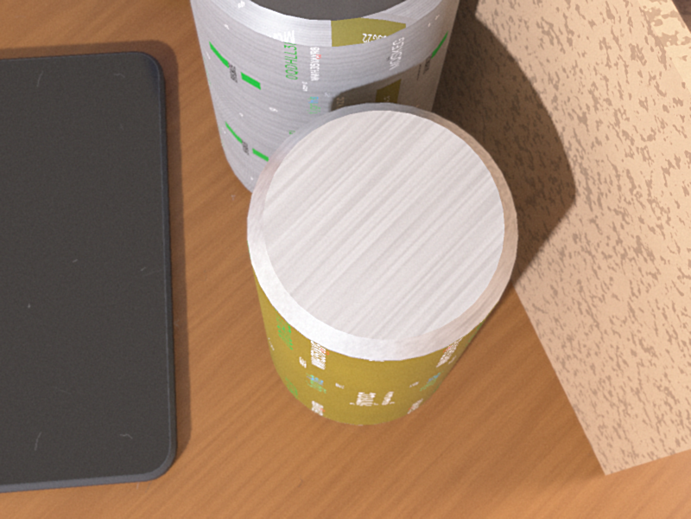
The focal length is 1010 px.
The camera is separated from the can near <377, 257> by 240 mm.
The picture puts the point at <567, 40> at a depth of 245 mm.
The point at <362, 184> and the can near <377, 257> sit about 19 mm from each other.
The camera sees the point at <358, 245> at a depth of 240 mm.
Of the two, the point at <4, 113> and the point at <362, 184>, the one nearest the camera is the point at <362, 184>.
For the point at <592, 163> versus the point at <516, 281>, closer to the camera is the point at <592, 163>.
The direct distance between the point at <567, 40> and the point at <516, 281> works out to 130 mm.
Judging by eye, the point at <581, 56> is 242 mm from the camera.
